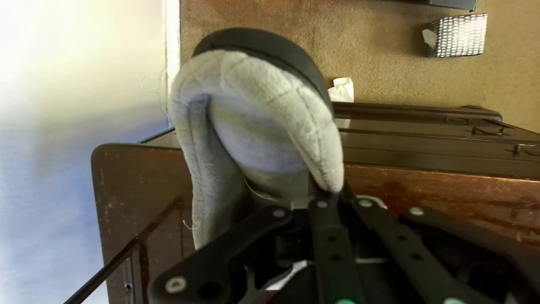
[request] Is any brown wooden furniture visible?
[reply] Yes, there is brown wooden furniture in view.
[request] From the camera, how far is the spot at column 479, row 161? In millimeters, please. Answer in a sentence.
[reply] I'd say 469 mm.
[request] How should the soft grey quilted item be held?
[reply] Firmly, by its padded fabric
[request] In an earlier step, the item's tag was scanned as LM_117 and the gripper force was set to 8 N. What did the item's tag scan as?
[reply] LM_117
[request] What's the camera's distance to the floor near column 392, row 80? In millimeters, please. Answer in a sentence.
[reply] I'd estimate 1098 mm.
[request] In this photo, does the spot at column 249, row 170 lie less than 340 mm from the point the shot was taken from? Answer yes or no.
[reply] yes
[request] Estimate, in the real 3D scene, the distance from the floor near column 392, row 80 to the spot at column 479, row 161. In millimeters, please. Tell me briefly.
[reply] Close to 695 mm.
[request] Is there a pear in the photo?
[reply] No, there is no pear in view.
